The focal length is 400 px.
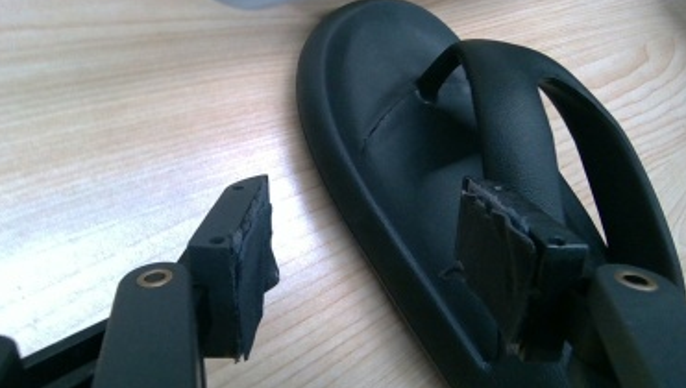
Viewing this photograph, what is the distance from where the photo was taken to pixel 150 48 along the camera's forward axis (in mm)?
166

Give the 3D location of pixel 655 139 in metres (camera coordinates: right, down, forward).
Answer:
(0.220, -0.038, 0.291)

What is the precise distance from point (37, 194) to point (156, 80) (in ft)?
0.205

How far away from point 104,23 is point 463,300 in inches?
7.09

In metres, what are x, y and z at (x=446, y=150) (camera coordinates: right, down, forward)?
(0.048, -0.020, 0.189)

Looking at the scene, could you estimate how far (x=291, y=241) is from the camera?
0.158 meters

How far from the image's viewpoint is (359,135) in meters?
0.170

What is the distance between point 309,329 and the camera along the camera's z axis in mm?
147

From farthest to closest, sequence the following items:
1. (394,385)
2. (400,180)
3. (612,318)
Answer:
1. (400,180)
2. (394,385)
3. (612,318)

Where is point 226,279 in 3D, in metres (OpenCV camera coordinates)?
(-0.022, 0.016, 0.074)

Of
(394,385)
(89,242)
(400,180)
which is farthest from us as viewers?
(400,180)

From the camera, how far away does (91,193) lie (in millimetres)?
136

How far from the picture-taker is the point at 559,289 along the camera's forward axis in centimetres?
7.6

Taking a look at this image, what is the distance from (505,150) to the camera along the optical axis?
14.3 cm

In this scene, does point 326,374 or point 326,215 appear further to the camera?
point 326,215

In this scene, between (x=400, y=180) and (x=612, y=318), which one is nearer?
(x=612, y=318)

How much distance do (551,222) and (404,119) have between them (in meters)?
0.113

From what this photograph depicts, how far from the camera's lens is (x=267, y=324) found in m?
0.142

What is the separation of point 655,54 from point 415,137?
28.8cm

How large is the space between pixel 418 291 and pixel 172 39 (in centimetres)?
14.6

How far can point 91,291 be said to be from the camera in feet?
0.410

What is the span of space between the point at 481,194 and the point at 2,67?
169 mm
